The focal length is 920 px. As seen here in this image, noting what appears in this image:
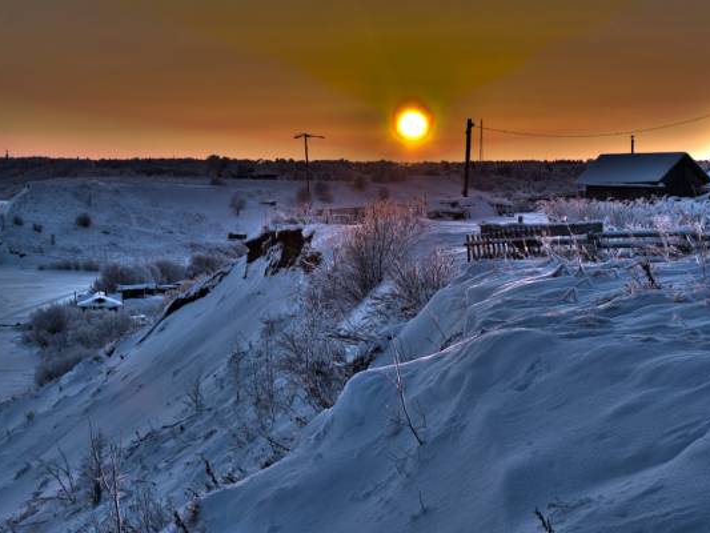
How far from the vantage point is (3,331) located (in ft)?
132

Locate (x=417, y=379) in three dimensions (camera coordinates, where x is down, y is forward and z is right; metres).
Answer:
(0.74, 6.08, 0.40)

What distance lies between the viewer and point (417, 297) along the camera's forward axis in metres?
10.2

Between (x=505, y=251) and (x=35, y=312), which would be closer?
(x=505, y=251)

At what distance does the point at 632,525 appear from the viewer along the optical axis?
3700mm

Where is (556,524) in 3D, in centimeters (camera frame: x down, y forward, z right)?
(108, 395, 84)

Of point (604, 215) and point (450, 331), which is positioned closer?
point (450, 331)

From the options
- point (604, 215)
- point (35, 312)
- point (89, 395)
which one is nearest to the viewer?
point (89, 395)

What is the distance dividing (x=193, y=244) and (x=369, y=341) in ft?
208

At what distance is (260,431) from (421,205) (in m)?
11.0

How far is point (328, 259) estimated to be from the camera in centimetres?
1483

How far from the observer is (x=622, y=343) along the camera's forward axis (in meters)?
5.71

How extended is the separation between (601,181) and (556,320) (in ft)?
159

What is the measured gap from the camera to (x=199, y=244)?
70573 millimetres

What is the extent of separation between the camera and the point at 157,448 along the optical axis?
9.20m

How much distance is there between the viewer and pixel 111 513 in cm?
669

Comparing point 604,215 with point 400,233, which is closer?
point 400,233

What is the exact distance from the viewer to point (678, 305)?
6.91m

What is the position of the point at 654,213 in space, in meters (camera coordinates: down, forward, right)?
(-1.41, 25.40, 7.96)

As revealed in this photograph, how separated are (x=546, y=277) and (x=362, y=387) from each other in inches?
127

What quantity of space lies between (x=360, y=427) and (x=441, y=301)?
3.17m

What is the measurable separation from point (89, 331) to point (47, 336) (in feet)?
10.7

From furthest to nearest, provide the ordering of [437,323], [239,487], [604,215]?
[604,215]
[437,323]
[239,487]
